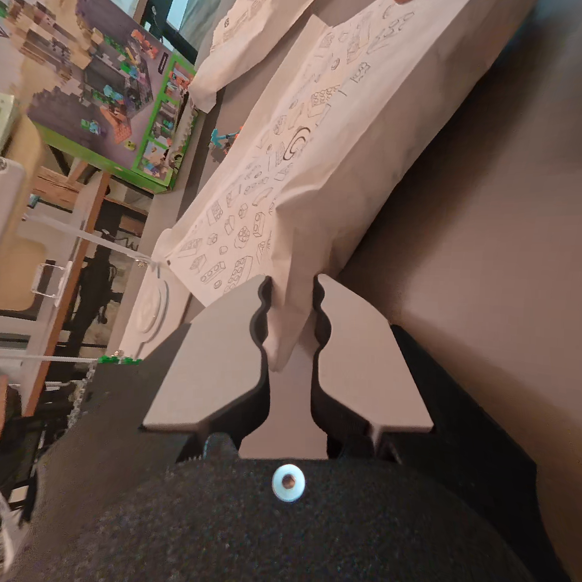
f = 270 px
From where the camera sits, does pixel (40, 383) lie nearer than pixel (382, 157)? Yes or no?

No.

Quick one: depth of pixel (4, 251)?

Around 250 mm.

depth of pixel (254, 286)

Around 114 mm.

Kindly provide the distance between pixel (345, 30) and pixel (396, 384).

Around 251 mm.

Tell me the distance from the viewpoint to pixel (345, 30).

Around 201 mm.

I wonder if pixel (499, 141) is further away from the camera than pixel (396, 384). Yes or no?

Yes.

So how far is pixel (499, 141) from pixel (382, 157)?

Around 58 mm.

